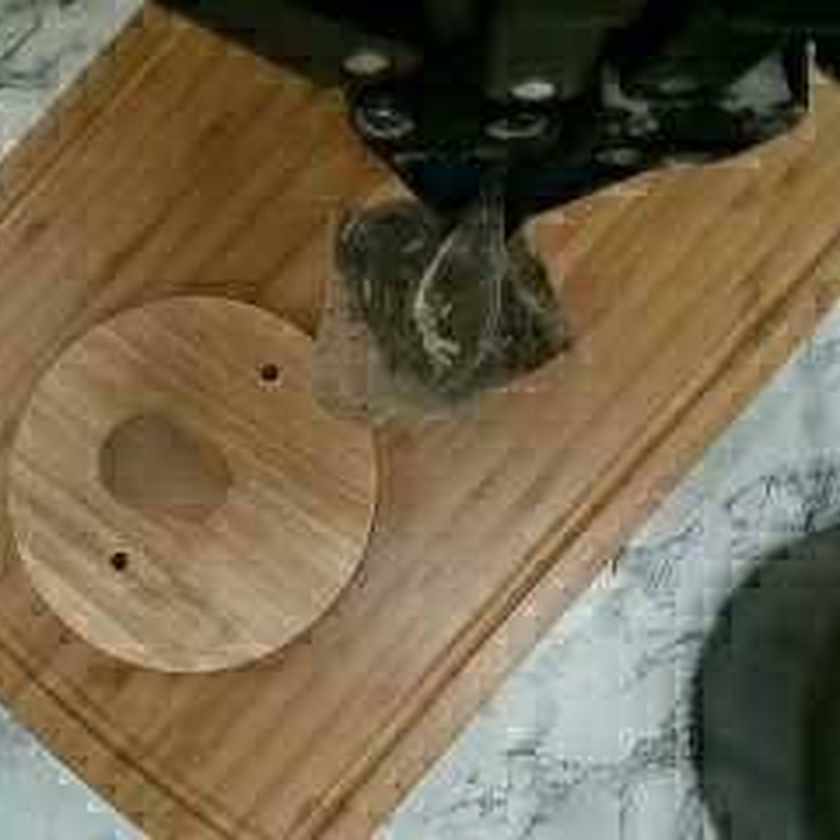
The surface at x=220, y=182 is 0.02 m above the counter.
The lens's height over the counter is 0.44 m.
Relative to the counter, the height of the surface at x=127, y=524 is 0.04 m.
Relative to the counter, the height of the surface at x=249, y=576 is 0.04 m.
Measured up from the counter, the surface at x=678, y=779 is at 0.00 m.
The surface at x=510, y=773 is 0.00 m above the counter.
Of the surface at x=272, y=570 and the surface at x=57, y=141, the surface at x=272, y=570 is higher.
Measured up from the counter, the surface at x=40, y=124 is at 0.02 m.
